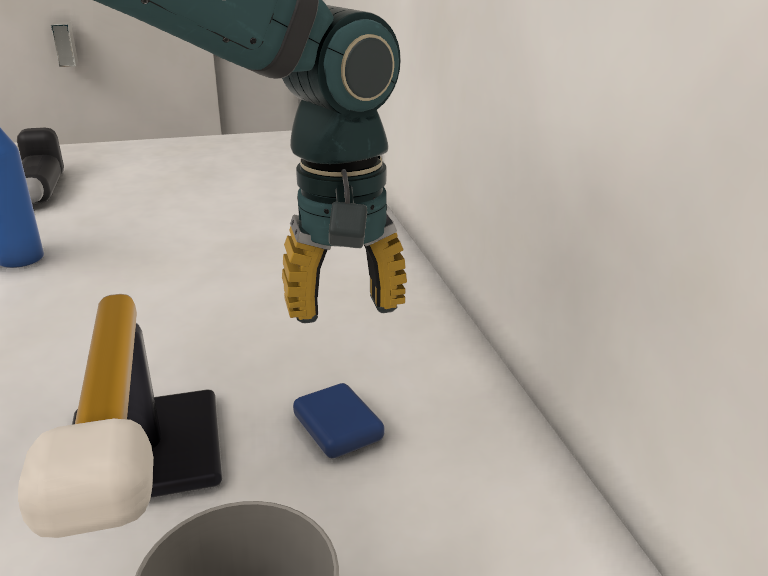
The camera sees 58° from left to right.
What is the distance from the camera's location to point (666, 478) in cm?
48.8

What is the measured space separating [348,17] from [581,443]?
39.8cm

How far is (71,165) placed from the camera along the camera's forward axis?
1.324 meters

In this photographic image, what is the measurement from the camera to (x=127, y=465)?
35.7 centimetres

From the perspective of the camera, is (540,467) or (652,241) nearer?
(652,241)

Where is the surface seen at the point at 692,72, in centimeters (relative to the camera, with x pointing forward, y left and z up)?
(41.6, -18.6, 13.0)

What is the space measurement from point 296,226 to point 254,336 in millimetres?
279

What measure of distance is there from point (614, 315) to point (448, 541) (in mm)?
215

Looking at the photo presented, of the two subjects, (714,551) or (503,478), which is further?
(503,478)

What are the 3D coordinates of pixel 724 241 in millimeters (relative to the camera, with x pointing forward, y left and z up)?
(406, -200, 27)

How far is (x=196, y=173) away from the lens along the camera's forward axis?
4.231 ft

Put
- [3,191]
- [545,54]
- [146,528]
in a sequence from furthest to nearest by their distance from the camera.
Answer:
[3,191] → [545,54] → [146,528]

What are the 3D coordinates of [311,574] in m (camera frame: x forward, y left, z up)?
(0.397, 0.042, -0.165)

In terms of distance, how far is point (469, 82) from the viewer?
75.4 centimetres

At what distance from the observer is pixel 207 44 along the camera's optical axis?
0.420 meters

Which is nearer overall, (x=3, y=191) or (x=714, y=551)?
(x=714, y=551)

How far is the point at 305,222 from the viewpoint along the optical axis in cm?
53.2

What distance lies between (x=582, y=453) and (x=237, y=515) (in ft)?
1.091

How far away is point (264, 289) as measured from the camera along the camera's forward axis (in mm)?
888

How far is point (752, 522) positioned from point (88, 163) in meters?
1.275

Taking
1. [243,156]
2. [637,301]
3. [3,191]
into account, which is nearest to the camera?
[637,301]

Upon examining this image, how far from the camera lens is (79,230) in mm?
1050

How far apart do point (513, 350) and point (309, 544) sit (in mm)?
387
